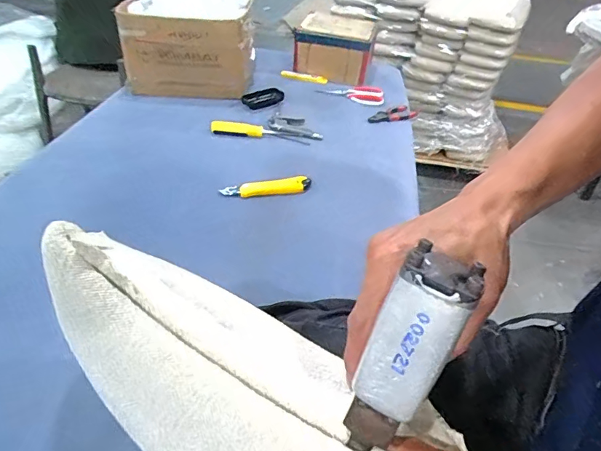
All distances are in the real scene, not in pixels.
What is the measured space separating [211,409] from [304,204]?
23.21 inches

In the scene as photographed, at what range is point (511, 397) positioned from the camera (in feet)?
1.28

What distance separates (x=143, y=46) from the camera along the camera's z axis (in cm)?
106.8

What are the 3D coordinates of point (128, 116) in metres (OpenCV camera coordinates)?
(-0.401, -0.255, 1.051)

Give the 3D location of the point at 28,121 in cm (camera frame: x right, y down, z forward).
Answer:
(-136.3, -52.4, 226.0)

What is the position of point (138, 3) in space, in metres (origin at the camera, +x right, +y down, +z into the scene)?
(-0.394, -0.541, 1.096)

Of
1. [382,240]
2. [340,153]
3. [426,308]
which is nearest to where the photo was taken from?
[426,308]

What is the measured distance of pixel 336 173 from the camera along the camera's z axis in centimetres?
96.1

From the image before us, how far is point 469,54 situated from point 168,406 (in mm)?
2027

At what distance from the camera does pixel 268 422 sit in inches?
11.54

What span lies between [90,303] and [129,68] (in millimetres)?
921

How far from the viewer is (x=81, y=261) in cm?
37.6

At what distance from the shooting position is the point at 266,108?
1.12m

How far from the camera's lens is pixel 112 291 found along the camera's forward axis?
35.6 cm

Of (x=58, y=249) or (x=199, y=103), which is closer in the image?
(x=58, y=249)

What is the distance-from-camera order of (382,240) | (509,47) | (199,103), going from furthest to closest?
(509,47), (199,103), (382,240)

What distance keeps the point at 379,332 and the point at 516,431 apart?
221 mm

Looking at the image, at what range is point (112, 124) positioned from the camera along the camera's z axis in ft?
3.38

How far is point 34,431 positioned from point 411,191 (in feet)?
2.51

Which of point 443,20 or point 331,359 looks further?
point 443,20

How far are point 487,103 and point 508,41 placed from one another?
0.30 metres

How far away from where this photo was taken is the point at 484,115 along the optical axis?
218.3 cm

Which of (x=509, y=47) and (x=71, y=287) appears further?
(x=509, y=47)
